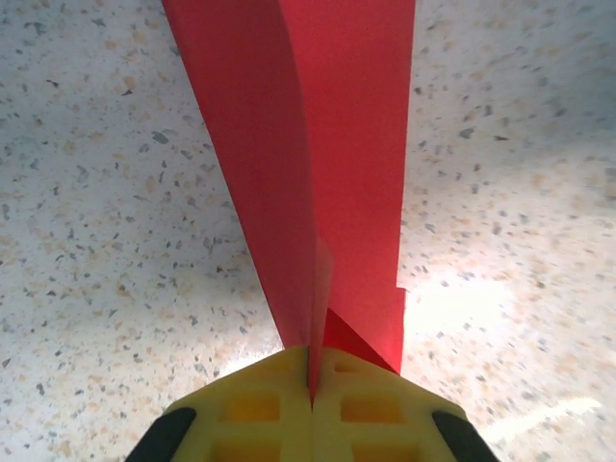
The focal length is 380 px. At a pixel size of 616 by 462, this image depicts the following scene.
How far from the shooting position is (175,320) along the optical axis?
5.02 inches

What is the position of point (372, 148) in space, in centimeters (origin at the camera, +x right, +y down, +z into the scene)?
(2.0, -2.6, 11.8)

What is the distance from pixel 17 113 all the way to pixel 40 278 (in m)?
0.052

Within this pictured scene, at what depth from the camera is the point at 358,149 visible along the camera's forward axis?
0.386 feet

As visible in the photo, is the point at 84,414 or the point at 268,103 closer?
the point at 268,103

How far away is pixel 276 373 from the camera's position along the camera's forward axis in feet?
0.246

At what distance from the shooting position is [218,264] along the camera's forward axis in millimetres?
125

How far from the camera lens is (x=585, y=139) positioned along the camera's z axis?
0.124 meters

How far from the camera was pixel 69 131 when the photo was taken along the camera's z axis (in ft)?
0.374

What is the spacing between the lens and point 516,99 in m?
0.120

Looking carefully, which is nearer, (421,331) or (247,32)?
(247,32)

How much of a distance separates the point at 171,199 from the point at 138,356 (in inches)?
2.23

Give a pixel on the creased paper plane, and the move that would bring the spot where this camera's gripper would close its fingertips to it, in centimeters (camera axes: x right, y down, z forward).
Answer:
(318, 144), offset (0.2, -6.0, 2.2)

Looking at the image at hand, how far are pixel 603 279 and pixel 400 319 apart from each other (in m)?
0.075

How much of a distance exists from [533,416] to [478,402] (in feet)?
0.077

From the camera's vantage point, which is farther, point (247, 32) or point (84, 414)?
point (84, 414)

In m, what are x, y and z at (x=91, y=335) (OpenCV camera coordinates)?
(-0.074, 0.036, 0.127)

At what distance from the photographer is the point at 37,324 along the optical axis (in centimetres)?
12.5
